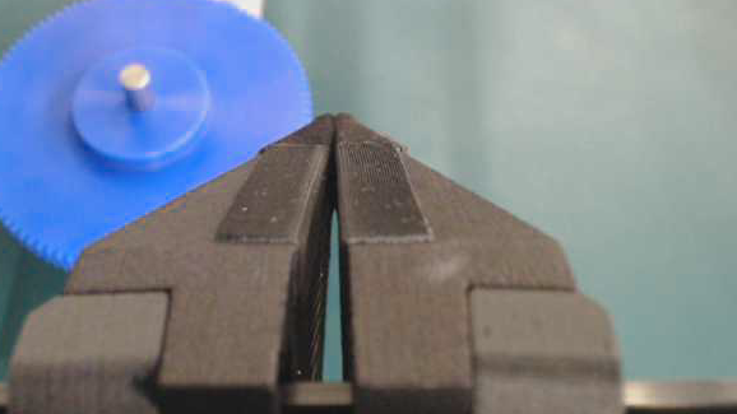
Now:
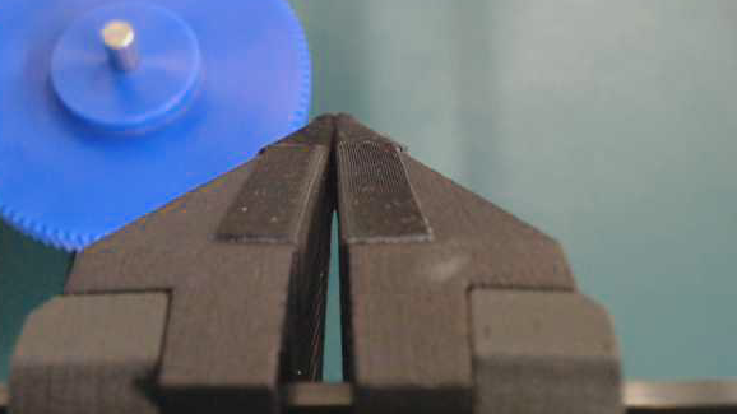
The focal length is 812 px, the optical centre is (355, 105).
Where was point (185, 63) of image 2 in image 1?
[196, 103]
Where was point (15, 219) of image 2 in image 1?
[39, 247]
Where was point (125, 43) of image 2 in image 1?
[142, 85]
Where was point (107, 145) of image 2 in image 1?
[123, 179]
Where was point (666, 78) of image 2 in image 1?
[645, 116]
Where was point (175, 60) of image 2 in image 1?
[186, 100]
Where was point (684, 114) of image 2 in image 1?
[662, 150]
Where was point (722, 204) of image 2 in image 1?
[698, 234]
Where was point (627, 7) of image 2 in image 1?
[609, 50]
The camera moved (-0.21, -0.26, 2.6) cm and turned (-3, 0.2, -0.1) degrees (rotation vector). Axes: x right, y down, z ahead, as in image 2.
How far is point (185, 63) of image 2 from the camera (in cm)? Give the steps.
Match in image 1: (196, 103)
Lens distortion: small
With the camera's turn undone = (196, 103) rotated by (3, -0.2, 0.1) degrees = (193, 60)
Shift in x = 193 - 185 = 8 px, too small to triangulate
Depth by eye ≈ 32.2 cm
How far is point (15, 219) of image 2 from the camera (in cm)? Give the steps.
Match in image 1: (39, 247)
Lens distortion: small
With the camera's turn undone = (39, 247) rotated by (3, -0.2, 0.1) degrees = (38, 203)
Shift in x = 38 - 15 = 23 px
Pixels from centre = 38 - 355 = -317 px
Depth = (focal length · move right - pixels from centre · move ahead) / shift = (812 · (-0.21) - (-317) · 2.6) / 23 = (-170.52 - (-824.2)) / 23 = 653.68 / 23 = 28.4 cm
